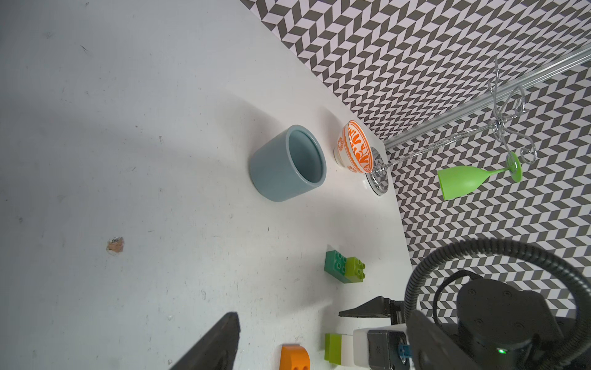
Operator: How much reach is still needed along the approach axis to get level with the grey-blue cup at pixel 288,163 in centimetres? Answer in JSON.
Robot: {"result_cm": 16.5}
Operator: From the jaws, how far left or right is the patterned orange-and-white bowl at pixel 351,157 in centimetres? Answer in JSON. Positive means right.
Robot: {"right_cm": 8.2}
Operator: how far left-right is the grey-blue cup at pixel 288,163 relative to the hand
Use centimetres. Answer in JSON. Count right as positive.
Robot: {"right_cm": -2.8}
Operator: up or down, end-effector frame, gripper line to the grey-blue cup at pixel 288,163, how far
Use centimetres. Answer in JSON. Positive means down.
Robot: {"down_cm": -1.5}
